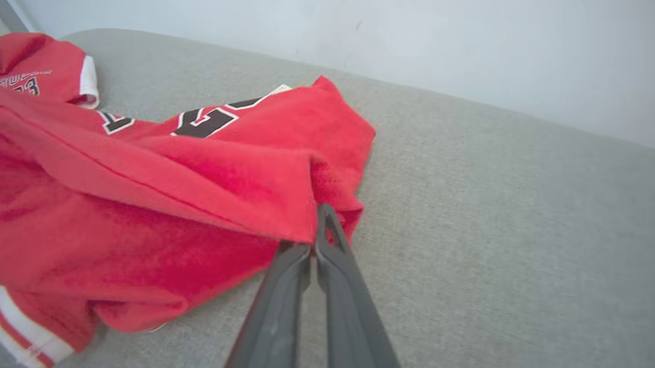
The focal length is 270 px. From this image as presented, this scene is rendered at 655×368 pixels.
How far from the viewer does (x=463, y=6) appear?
369 mm

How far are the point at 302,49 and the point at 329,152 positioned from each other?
1.330 ft

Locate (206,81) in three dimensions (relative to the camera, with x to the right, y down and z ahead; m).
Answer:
(-0.134, -0.113, 0.291)

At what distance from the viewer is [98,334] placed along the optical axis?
141 mm

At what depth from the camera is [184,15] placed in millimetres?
548

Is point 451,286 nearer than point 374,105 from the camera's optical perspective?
Yes

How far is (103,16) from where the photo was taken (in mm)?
633

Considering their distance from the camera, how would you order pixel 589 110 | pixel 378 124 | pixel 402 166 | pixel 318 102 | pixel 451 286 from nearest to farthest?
pixel 451 286
pixel 318 102
pixel 402 166
pixel 378 124
pixel 589 110

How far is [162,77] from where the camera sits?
29.6 centimetres

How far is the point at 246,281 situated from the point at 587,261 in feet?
0.72

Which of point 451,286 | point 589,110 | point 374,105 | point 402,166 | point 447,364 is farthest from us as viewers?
point 589,110

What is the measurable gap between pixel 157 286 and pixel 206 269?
23 mm

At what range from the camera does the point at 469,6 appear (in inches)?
14.41

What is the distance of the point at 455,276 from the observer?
163mm

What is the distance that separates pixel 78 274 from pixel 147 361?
5.8 cm

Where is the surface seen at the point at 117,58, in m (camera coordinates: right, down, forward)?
(-0.272, -0.162, 0.333)

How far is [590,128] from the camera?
41.2 centimetres

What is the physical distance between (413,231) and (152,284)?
0.15 metres

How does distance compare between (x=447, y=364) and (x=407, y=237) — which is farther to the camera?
(x=407, y=237)

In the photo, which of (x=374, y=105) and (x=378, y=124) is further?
(x=374, y=105)

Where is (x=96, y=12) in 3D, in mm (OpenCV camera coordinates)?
(-579, -431, 631)

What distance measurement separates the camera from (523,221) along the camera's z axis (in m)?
0.19

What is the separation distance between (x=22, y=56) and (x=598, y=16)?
27.62 inches
